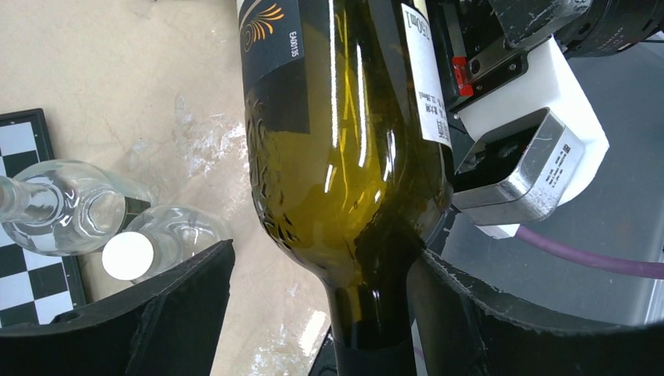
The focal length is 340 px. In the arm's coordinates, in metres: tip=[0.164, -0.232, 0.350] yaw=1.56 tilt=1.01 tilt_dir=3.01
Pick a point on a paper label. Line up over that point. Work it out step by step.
Paper label: pixel (418, 31)
Where the gripper would land: (319, 246)
Error right in the image ≈ 0.026 m
Error up in the image ≈ 0.071 m
Image right, in the arm's axes = (cos(yaw), sin(yaw)) = (cos(1.56), sin(1.56)) = (0.011, 1.000)
Image up, in the arm's axes = (-sin(yaw), cos(yaw)) = (-1.000, 0.011)
Move = error right × image right + error up × image up = 0.026 × (0.011, 1.000) + 0.071 × (-1.000, 0.011) = (-0.071, 0.027) m
Target = tip + move = (0.164, -0.232) + (-0.071, 0.027) = (0.093, -0.205) m
Distance to move = √((-0.071)² + 0.027²) = 0.076 m
Lined up already (within 0.02 m)? 0.076 ≥ 0.02, so no
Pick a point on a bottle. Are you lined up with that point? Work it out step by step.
Bottle: pixel (70, 204)
Where the gripper would land: (319, 246)
Error right in the image ≈ -0.194 m
Error up in the image ≈ 0.035 m
Image right, in the arm's axes = (cos(yaw), sin(yaw)) = (cos(1.56), sin(1.56)) = (0.011, 1.000)
Image up, in the arm's axes = (-sin(yaw), cos(yaw)) = (-1.000, 0.011)
Move = error right × image right + error up × image up = -0.194 × (0.011, 1.000) + 0.035 × (-1.000, 0.011) = (-0.037, -0.194) m
Target = tip + move = (0.164, -0.232) + (-0.037, -0.194) = (0.127, -0.426) m
Distance to move = √((-0.037)² + (-0.194)²) = 0.197 m
Lined up (within 0.02 m)? 0.197 ≥ 0.02, so no
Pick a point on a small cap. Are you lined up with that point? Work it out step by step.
Small cap: pixel (128, 254)
Where the gripper would land: (319, 246)
Error right in the image ≈ -0.115 m
Error up in the image ≈ -0.007 m
Image right, in the arm's axes = (cos(yaw), sin(yaw)) = (cos(1.56), sin(1.56)) = (0.011, 1.000)
Image up, in the arm's axes = (-sin(yaw), cos(yaw)) = (-1.000, 0.011)
Move = error right × image right + error up × image up = -0.115 × (0.011, 1.000) + (-0.007) × (-1.000, 0.011) = (0.006, -0.115) m
Target = tip + move = (0.164, -0.232) + (0.006, -0.115) = (0.170, -0.347) m
Distance to move = √(0.006² + (-0.115)²) = 0.115 m
Lined up (within 0.02 m)? 0.115 ≥ 0.02, so no
